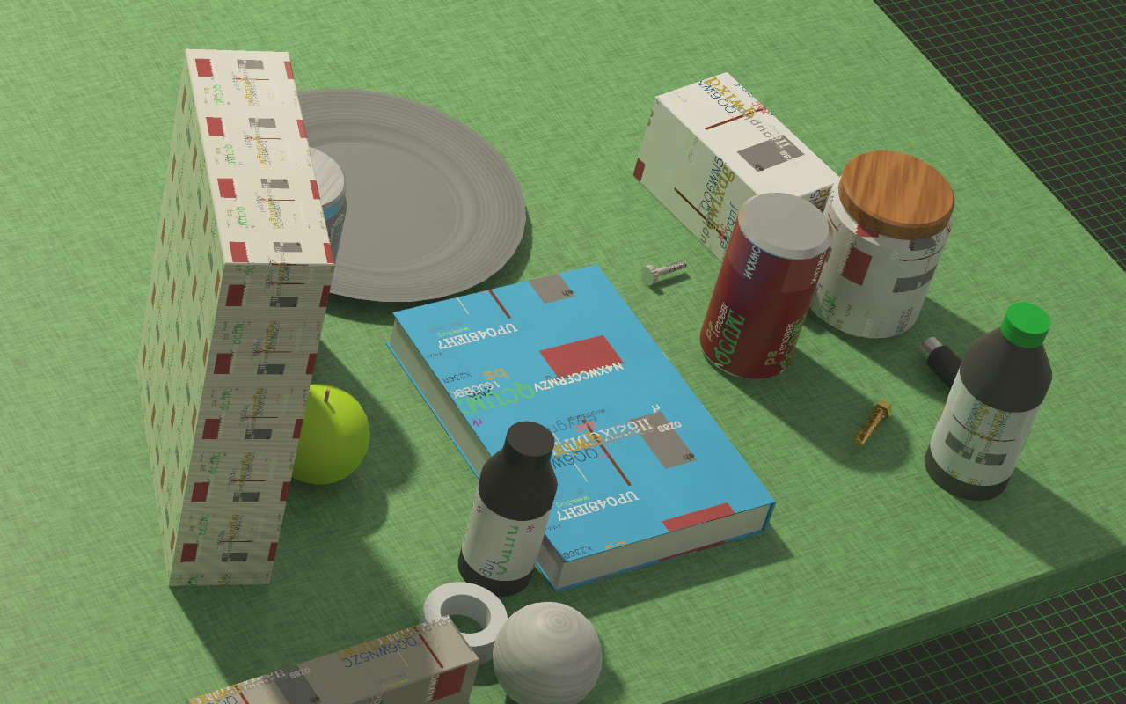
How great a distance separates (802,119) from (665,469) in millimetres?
448

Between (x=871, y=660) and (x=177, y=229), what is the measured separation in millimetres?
1481

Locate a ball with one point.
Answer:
(547, 655)

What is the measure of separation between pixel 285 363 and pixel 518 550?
22.5 centimetres

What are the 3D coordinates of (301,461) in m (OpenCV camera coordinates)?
(-0.165, 0.069, 1.995)

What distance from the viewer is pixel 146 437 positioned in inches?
79.86

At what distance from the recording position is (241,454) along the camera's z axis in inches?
73.70

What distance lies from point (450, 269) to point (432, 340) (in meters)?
0.096

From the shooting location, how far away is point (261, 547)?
6.346 feet

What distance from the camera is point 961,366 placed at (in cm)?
210.2

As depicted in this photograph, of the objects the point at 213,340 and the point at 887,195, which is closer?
the point at 213,340

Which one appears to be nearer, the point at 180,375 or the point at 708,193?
the point at 180,375

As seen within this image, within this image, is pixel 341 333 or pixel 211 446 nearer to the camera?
pixel 211 446

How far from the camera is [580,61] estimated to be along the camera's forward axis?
7.903ft

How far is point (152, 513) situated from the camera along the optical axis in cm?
198.4

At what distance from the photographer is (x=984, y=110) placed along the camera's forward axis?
3.957 meters

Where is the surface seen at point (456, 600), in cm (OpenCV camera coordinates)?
(-6.7, 15.5, 196.4)

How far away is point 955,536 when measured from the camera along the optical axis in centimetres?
211.5
